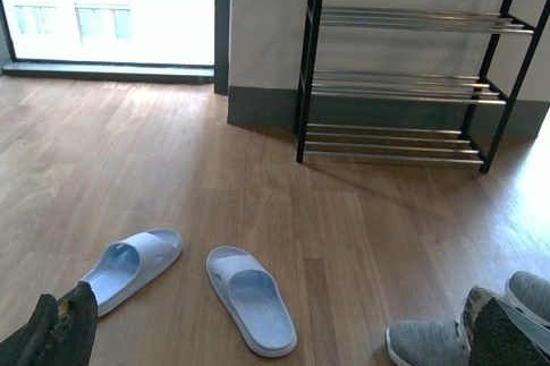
How far into the scene is the sneaker at (x=431, y=351), counting from the camera? Tell me briefly.

The sneaker at (x=431, y=351) lies at roughly 644 millimeters from the camera.

What gripper opening do I need for the sandals at (x=250, y=300)? Tell me briefly.

In reality, the sandals at (x=250, y=300) is 91 millimeters wide.

What is the depth value of the sandals at (x=250, y=300)? Tell me briefly.

Measured from the camera, the sandals at (x=250, y=300) is 735 millimeters away.

